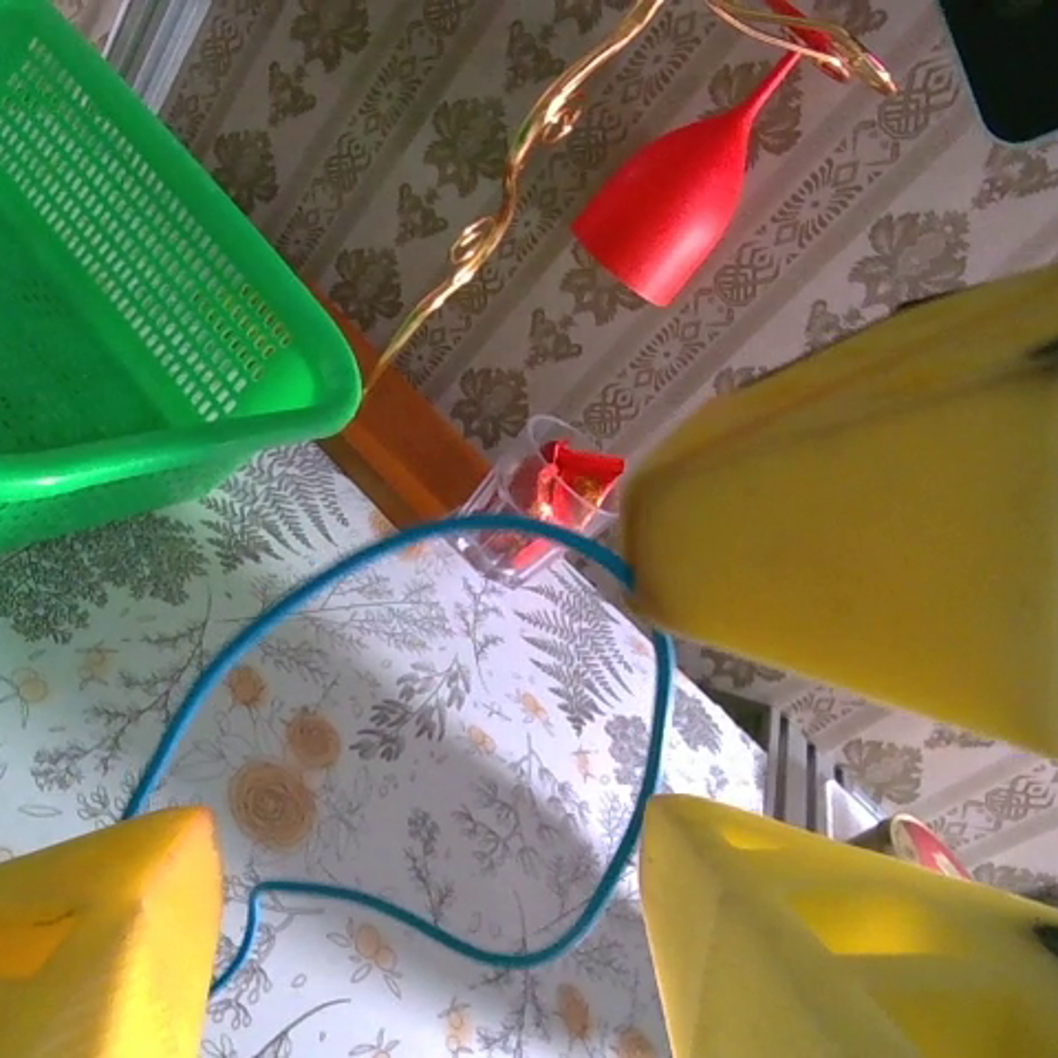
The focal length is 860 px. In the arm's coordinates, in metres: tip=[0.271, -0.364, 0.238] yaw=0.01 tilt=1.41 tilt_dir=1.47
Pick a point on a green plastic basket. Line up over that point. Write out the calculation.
Green plastic basket: at (142, 289)
Where the gripper would land: below the picture
Error right in the picture ≈ -0.076 m
Error up in the picture ≈ 0.402 m
Picture right, in the arm's axes = (cos(yaw), sin(yaw)) = (cos(0.01), sin(0.01)) = (1.000, 0.010)
Picture up, in the arm's axes = (-sin(yaw), cos(yaw)) = (-0.010, 1.000)
Move = error right * picture right + error up * picture up = -0.076 * (1.000, 0.010) + 0.402 * (-0.010, 1.000) = (-0.080, 0.401) m
Goal = tip + move = (0.271, -0.364) + (-0.080, 0.401) = (0.191, 0.037) m
Length of the move = sqrt((-0.080)^2 + 0.401^2) = 0.409 m
Already lined up (within 0.02 m)? 0.409 >= 0.02, so no
